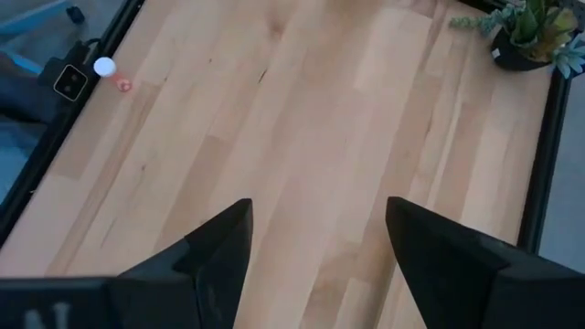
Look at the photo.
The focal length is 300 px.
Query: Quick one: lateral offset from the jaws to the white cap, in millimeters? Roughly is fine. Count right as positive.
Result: -267
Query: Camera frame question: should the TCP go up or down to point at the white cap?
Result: up
